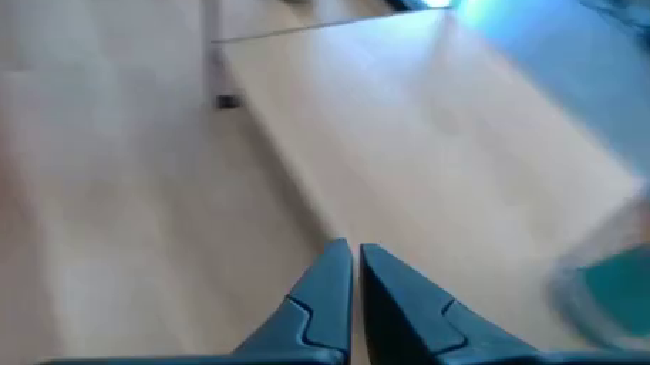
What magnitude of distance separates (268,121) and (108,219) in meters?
0.100

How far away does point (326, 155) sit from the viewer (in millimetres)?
241

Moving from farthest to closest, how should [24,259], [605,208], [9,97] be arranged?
[9,97] → [605,208] → [24,259]

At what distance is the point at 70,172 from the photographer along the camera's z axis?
257 millimetres

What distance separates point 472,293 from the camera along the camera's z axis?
205 millimetres

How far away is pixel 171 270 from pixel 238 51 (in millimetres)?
135

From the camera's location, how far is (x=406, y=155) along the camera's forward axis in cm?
25.2

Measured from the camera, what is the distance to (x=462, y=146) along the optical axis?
0.264 metres

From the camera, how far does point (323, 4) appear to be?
423mm

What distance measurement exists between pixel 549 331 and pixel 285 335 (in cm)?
17.8

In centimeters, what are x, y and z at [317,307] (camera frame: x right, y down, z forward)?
(-0.1, 1.9, 7.0)

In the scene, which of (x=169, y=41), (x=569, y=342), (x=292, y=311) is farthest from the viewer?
(x=169, y=41)

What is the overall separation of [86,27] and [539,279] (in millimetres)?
344

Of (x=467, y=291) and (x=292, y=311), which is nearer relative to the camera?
(x=292, y=311)

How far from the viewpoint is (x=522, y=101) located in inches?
11.96

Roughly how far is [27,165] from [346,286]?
0.806 ft

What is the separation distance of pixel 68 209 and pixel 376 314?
0.215 m

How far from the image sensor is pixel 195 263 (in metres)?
0.237

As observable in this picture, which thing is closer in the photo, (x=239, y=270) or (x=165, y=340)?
(x=165, y=340)

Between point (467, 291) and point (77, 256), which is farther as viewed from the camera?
point (77, 256)

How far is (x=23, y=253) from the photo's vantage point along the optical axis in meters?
0.222

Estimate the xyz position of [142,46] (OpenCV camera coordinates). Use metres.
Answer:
(-0.134, -0.101, 0.338)

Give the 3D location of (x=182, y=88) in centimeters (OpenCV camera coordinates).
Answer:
(-9.8, -6.5, 31.8)
